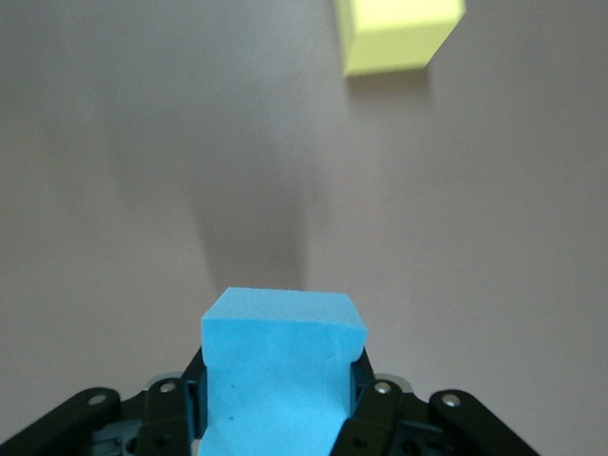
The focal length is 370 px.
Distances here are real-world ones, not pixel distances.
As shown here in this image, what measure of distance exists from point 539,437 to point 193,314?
0.273 m

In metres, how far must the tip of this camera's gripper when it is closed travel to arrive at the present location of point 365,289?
0.119

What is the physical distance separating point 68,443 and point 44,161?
0.778ft

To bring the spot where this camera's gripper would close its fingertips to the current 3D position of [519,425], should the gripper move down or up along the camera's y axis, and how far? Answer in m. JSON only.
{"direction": "down", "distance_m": 0.082}

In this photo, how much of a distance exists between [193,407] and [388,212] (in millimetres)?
189

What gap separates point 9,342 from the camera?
264 mm

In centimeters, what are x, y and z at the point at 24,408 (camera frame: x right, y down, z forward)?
(-20.5, 12.8, 26.6)

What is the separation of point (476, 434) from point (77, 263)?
10.72 inches

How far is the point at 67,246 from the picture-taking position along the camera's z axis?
264 millimetres

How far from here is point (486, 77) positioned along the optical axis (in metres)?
0.268

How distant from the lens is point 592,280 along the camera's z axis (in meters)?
0.272

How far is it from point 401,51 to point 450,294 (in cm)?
17.4

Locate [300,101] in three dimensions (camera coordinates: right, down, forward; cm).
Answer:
(-0.5, -9.5, 26.6)

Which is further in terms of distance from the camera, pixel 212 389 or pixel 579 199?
pixel 579 199

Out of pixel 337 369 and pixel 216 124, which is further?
pixel 216 124

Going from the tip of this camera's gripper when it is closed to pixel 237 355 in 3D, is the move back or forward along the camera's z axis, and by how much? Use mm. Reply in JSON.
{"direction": "back", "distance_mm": 31}

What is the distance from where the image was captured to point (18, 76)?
10.28 inches

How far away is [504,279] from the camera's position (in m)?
0.270

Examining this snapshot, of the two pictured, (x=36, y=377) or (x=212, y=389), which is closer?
(x=212, y=389)

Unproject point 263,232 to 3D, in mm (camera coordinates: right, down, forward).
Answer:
(-31, 0, 267)

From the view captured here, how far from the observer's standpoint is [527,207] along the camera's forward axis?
27.0 centimetres

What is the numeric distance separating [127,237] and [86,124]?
8.6 centimetres

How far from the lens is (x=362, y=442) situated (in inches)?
3.33

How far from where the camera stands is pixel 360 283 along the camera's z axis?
269mm

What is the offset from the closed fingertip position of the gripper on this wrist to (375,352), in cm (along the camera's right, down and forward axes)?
(6.1, 2.7, 10.5)
